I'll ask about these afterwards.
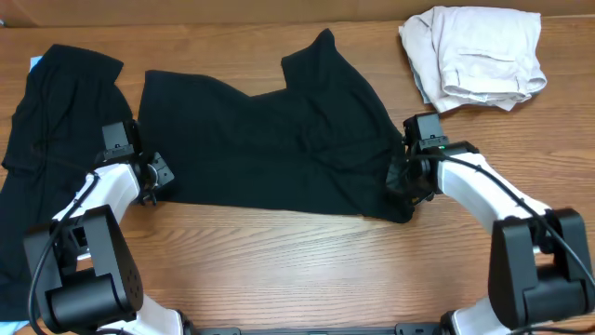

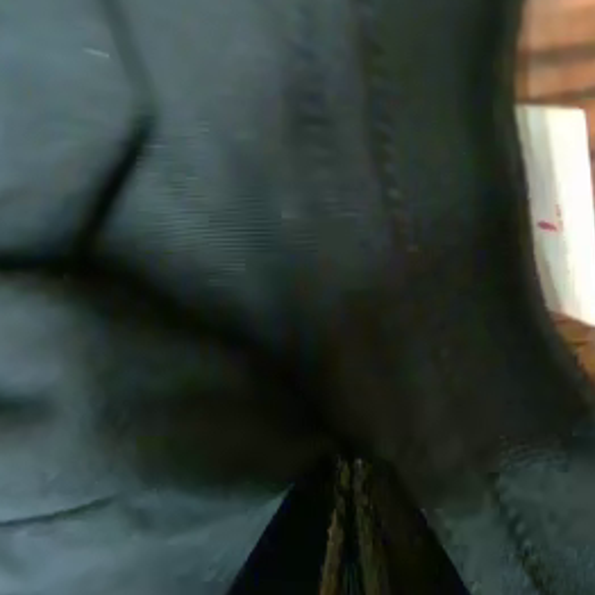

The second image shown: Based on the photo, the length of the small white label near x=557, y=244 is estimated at 2.8 cm.
